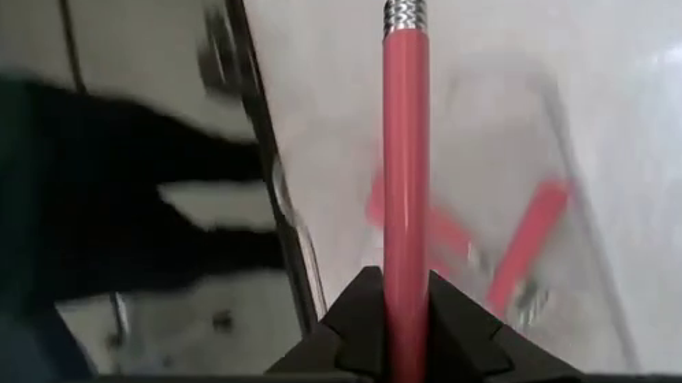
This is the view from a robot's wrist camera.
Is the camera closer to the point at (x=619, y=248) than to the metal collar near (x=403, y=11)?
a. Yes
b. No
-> b.
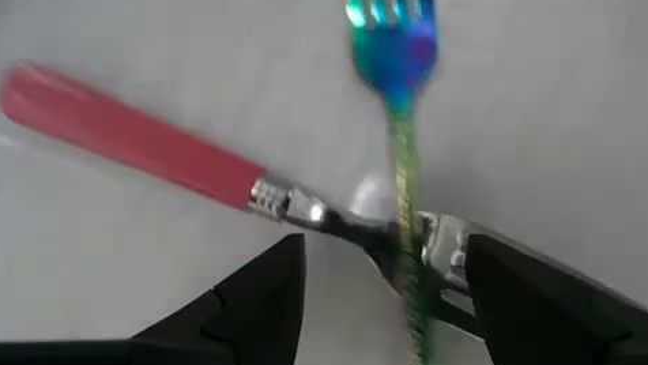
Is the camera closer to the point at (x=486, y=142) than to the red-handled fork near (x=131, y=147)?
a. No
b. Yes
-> a.
